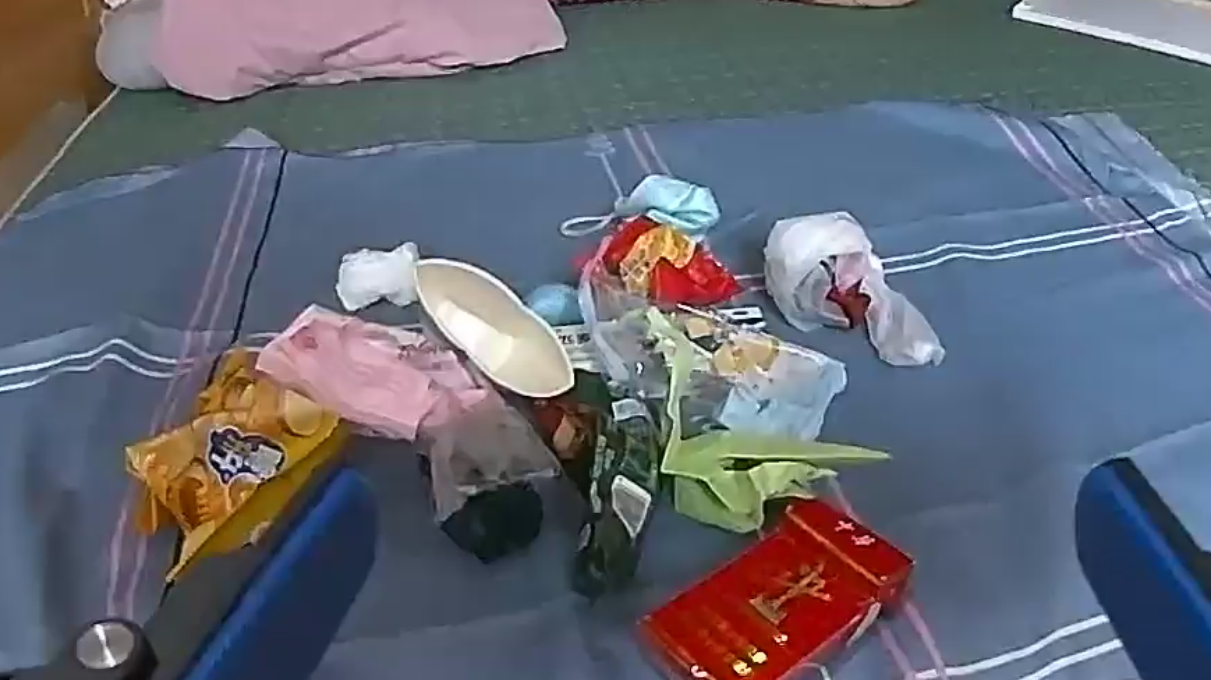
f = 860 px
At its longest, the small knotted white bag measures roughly 107 mm.
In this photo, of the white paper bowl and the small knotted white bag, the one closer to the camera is the white paper bowl.
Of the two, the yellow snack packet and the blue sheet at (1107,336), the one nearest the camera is the yellow snack packet.
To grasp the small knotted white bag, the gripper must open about 60 mm.
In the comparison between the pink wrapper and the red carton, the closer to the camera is the red carton.
